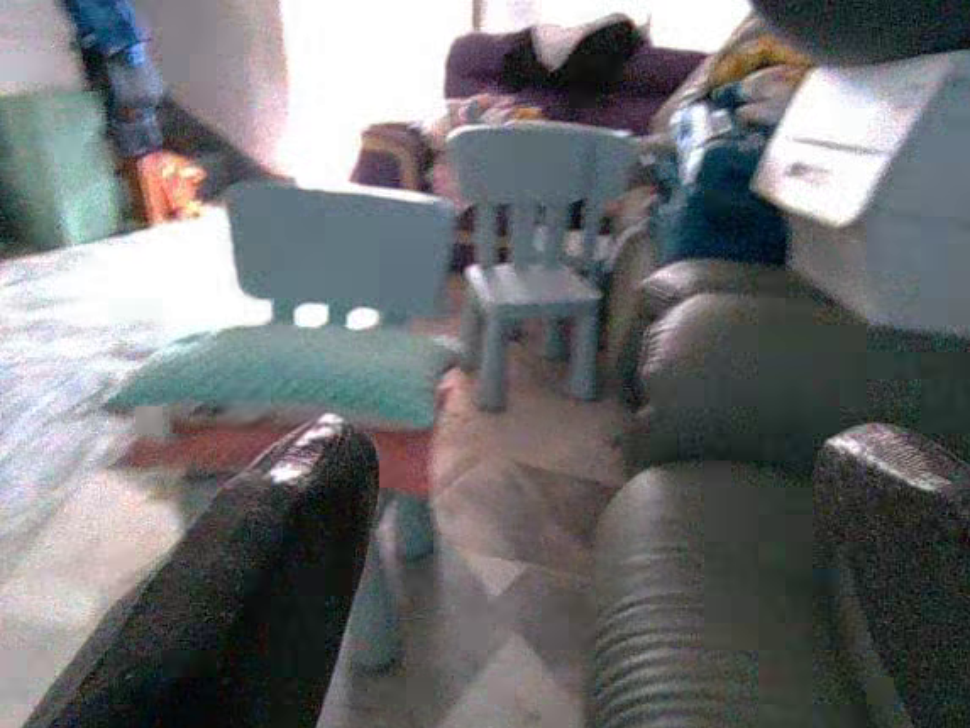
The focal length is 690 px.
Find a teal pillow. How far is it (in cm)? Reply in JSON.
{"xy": [378, 373], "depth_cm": 92.8}
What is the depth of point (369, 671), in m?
1.05
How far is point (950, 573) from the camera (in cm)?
7.3
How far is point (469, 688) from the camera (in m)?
1.03
